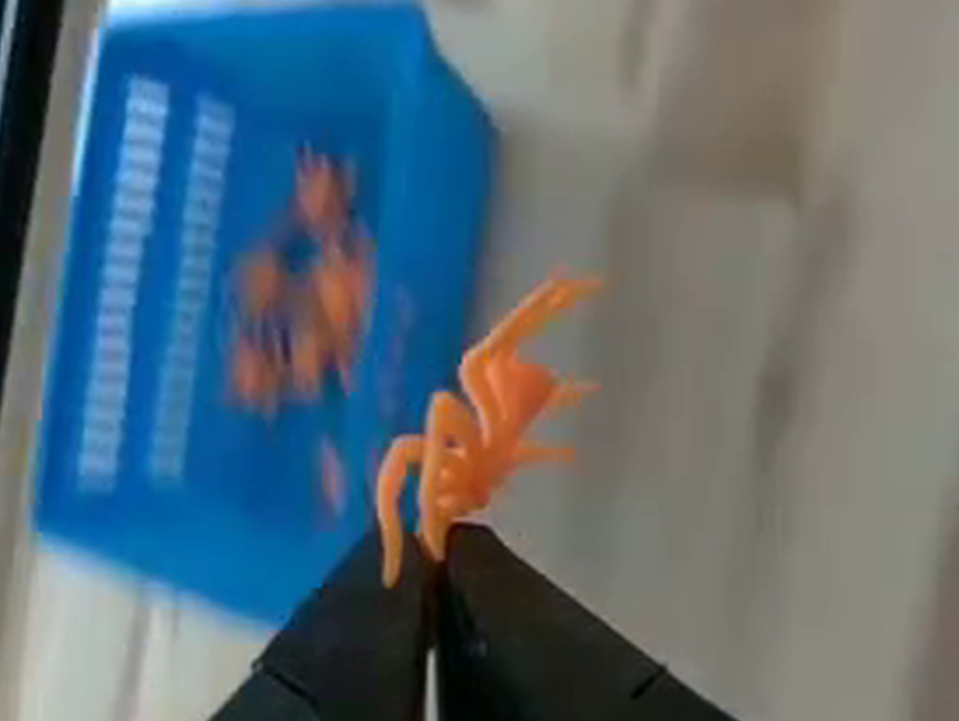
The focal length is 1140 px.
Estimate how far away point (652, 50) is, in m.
0.279
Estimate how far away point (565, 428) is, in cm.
29.0
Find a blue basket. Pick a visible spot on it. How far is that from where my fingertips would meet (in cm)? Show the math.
Where the fingertips would meet: pixel (434, 585), depth ~ 11.0 cm
Blue basket: pixel (187, 488), depth ~ 34.7 cm
Forward = object depth - fingertip depth = 34.7 - 11.0 = 23.7 cm
Right of the fingertips ~ -5.3 cm
Down from the fingertips ~ 1.2 cm
Straight-line distance = sqrt(forward**2 + right**2 + down**2) = sqrt(23.7**2 + (-5.3)**2 + 1.2**2) = 24.3 cm
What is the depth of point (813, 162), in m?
0.254
